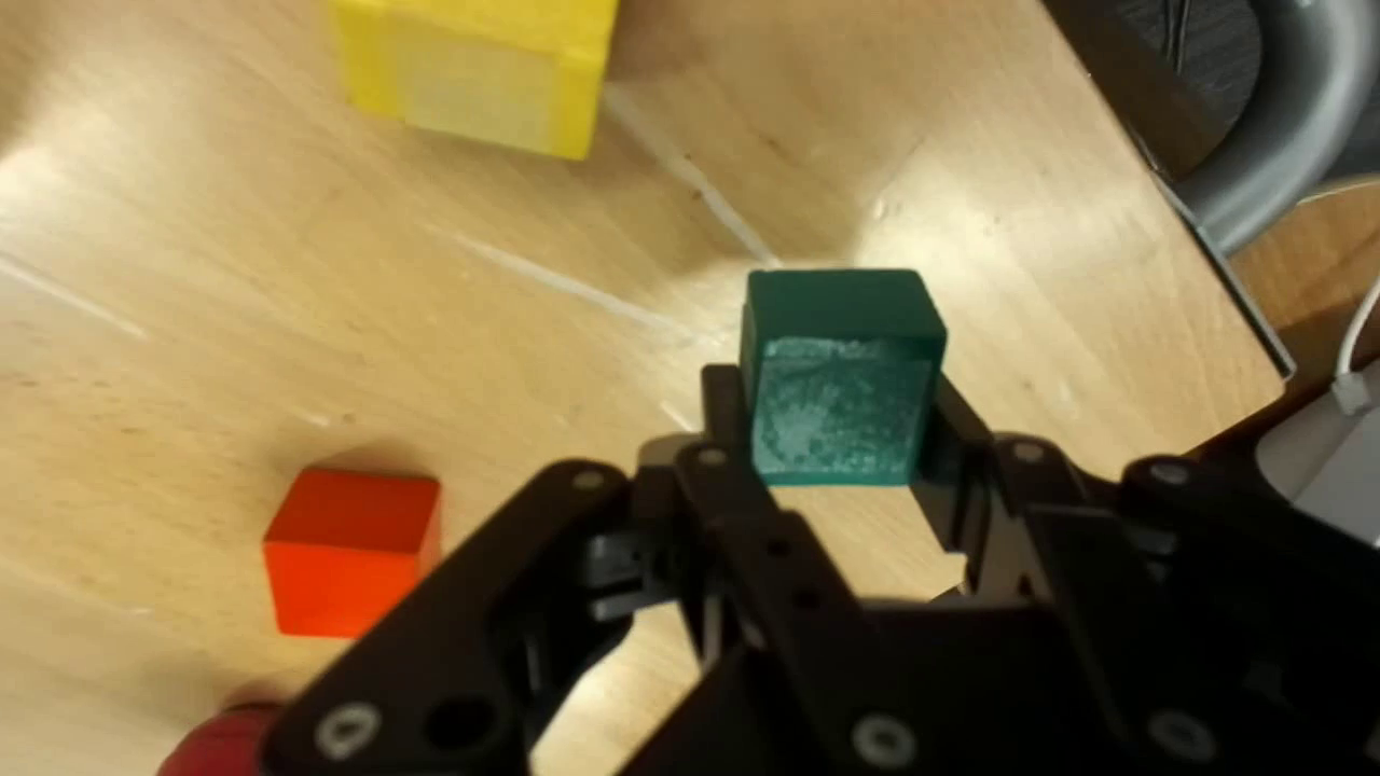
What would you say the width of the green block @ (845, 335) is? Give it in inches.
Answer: I'd put it at 1.3 in.
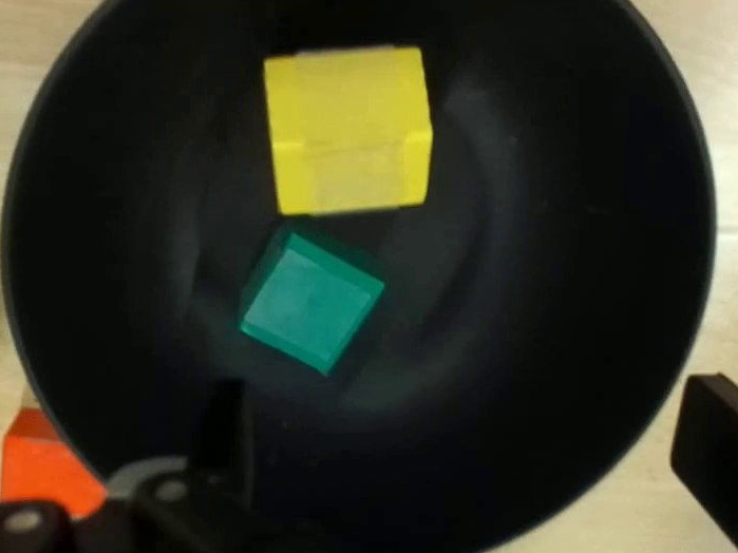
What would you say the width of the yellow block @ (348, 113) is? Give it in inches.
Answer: I'd put it at 1.6 in.
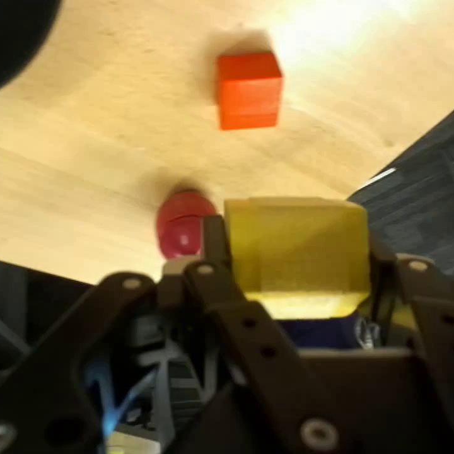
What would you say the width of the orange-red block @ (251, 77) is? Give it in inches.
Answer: I'd put it at 1.5 in.
